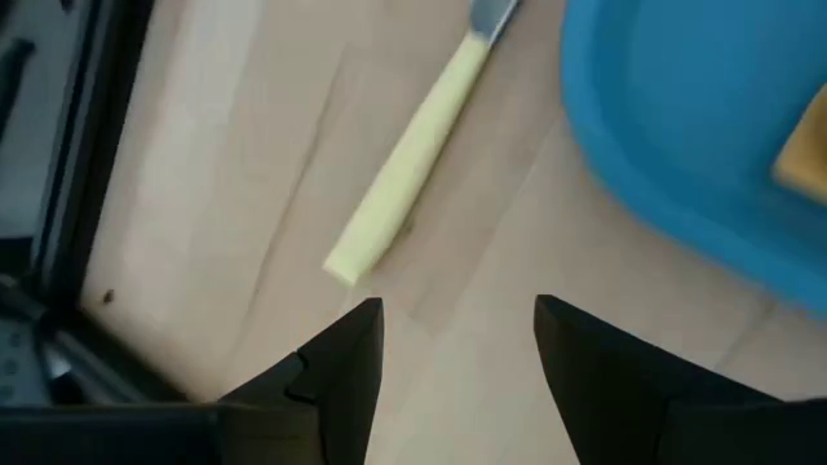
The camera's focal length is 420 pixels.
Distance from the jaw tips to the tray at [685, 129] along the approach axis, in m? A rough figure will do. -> 0.05 m
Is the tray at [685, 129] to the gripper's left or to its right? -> right
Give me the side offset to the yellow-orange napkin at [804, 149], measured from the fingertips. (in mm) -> right by 99 mm
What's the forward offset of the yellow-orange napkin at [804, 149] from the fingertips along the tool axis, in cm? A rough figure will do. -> 2 cm
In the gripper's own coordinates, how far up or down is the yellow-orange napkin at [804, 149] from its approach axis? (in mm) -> up by 39 mm
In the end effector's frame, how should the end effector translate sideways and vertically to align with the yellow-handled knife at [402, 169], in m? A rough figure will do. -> left by 0.02 m, up by 0.02 m
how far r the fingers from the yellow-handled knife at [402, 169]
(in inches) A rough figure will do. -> 3 in
